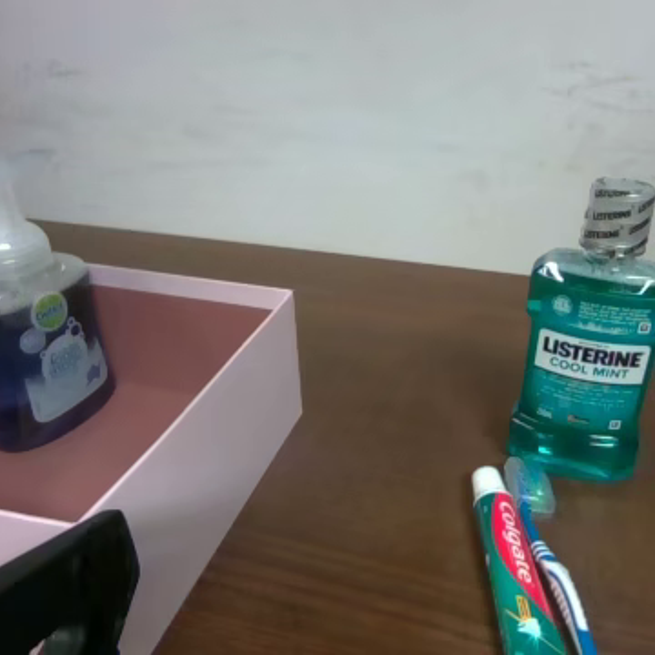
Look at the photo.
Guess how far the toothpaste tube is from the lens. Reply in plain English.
Somewhere near 0.266 m.

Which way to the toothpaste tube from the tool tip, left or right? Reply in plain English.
For the toothpaste tube, it's right.

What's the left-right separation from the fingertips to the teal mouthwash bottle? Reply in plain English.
Should be 0.094 m right.

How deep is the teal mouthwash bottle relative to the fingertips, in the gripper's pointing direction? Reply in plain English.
0.206 m in the pointing direction.

